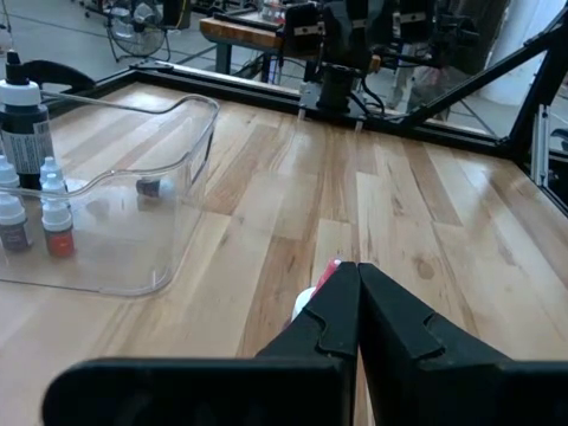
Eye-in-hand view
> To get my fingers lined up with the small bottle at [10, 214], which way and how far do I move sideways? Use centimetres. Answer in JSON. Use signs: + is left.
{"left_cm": 23.2}
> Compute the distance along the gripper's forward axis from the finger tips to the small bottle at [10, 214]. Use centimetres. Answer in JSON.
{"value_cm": 15.2}
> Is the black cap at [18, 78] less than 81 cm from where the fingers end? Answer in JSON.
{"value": true}
